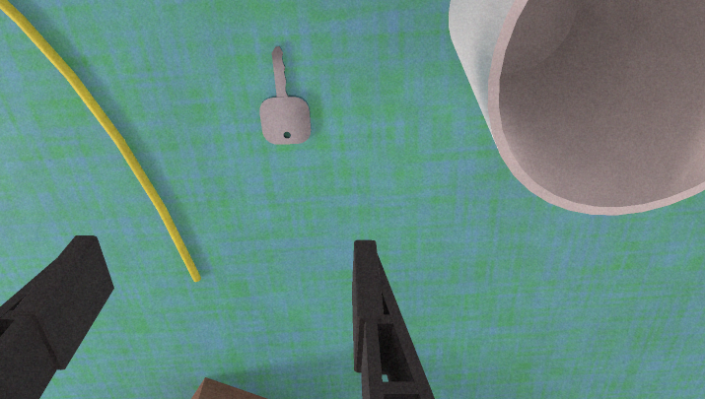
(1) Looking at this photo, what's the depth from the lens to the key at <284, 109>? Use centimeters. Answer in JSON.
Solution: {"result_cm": 23.6}
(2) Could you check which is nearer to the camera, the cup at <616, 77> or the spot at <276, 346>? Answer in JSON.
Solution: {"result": "cup at <616, 77>"}
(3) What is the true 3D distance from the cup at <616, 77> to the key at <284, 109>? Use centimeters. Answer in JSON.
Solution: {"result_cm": 15.3}
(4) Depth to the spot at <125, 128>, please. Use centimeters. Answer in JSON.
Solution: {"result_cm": 24.2}
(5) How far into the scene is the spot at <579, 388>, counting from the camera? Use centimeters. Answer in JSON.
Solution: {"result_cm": 36.3}
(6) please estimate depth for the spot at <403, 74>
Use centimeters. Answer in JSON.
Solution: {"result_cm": 23.2}
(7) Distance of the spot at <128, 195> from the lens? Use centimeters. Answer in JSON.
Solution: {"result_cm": 26.3}
